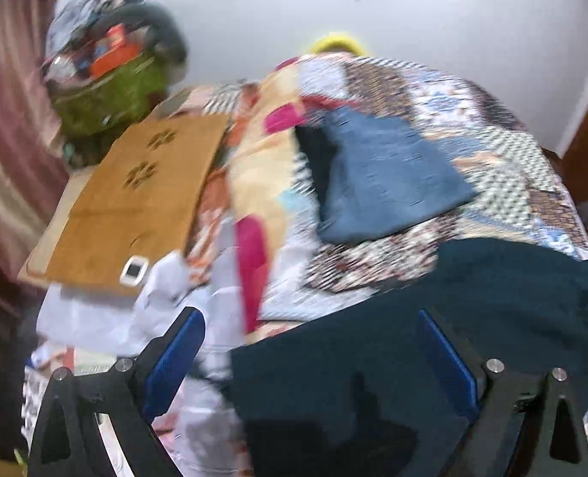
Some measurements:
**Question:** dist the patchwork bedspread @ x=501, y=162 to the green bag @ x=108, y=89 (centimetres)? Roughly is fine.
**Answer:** 149 centimetres.

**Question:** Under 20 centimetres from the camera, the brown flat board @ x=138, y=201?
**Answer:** No.

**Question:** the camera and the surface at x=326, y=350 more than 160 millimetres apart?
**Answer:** Yes.

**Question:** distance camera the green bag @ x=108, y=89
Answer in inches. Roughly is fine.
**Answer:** 34 inches.

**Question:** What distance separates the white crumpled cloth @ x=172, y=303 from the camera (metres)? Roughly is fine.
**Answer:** 0.34 metres.

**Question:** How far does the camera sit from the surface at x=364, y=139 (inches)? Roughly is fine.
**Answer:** 17 inches.

